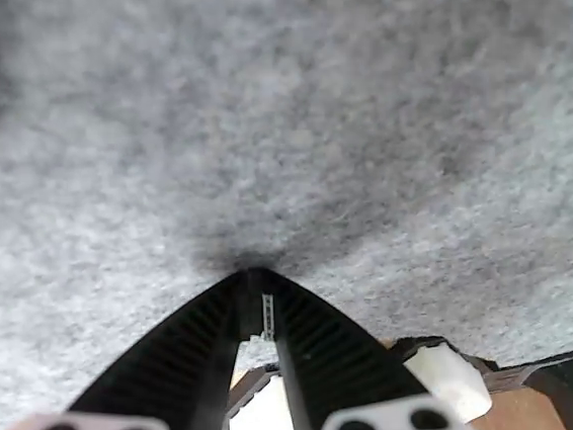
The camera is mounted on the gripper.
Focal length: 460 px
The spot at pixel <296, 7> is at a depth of 6.5 centimeters.
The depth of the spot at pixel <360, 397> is 8.5 centimeters.
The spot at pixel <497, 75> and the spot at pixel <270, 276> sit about 6.6 centimeters from each other.
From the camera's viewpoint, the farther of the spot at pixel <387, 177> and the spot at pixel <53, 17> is the spot at pixel <387, 177>.
